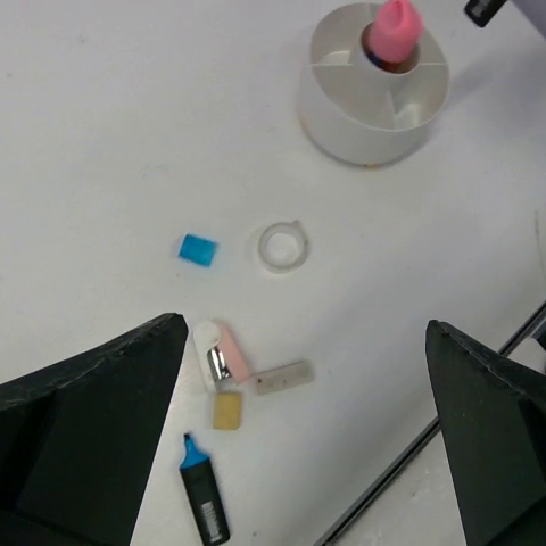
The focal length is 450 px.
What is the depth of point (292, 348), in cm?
44.9
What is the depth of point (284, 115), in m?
0.509
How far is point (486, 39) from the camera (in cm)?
60.5
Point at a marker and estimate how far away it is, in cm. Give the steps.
Location: (198, 477)
Edges: (187, 493), (216, 485)
Apparent size = sqrt((216 - 187)^2 + (493 - 485)^2) = 30 px
Physical size ≈ 2.5 cm
Depth = focal length * physical size / apparent size = 450 * 2.5 / 30 = 37.5 cm
